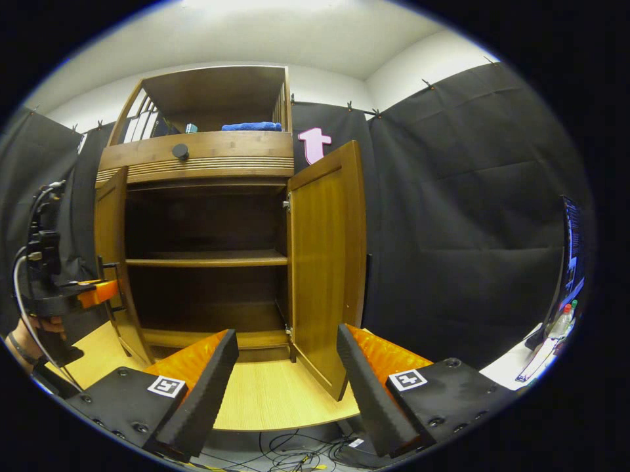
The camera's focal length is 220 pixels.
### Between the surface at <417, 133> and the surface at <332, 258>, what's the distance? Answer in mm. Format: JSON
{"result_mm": 1150}

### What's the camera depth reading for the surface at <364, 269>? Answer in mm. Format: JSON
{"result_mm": 269}

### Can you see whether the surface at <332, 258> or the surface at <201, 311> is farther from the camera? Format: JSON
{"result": "surface at <201, 311>"}

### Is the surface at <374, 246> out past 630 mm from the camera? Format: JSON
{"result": true}

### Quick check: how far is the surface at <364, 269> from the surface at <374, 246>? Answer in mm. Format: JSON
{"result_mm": 990}

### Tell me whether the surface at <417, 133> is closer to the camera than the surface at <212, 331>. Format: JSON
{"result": false}

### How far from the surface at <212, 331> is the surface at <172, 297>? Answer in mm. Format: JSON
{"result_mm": 319}

